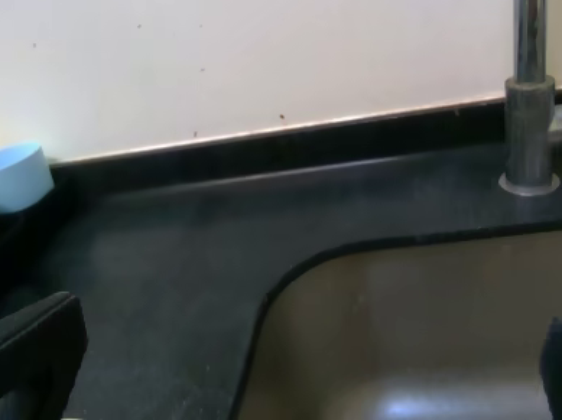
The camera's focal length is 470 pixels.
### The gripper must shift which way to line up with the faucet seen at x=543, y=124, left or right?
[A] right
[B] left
A

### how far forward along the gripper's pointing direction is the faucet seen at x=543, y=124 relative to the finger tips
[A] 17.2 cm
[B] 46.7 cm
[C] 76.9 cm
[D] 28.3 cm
D

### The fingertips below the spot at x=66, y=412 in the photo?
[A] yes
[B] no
B

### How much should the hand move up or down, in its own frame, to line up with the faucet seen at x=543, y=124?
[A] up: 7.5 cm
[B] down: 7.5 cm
B

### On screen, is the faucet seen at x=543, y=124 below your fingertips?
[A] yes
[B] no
B

